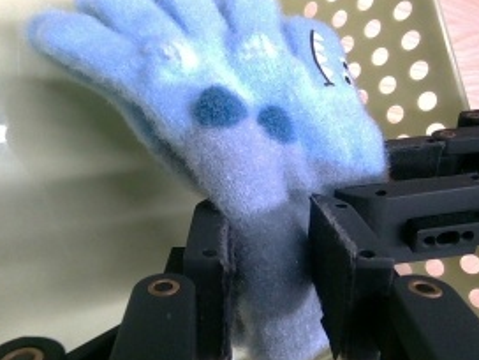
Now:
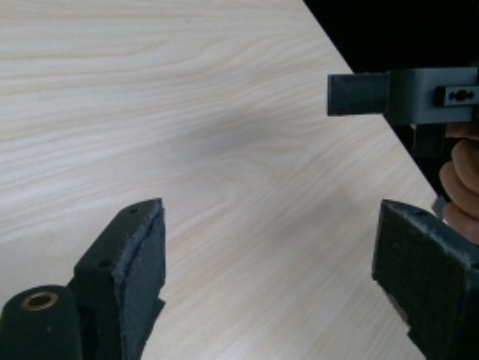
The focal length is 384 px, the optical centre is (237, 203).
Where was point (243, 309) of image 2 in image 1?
hidden
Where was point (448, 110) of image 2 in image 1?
moved
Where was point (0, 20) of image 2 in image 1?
out of view
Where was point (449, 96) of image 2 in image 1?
moved
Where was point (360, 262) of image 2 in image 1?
out of view
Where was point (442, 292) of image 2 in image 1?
on the gripper
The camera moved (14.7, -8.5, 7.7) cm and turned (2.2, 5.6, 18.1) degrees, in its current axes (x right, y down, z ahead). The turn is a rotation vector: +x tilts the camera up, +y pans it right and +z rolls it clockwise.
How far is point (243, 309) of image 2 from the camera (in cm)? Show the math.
In image 1: hidden, so can't triangulate
Estimated depth: about 25.6 cm
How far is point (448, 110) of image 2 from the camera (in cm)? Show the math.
In image 1: it moved, so can't triangulate
Estimated depth: about 17.6 cm
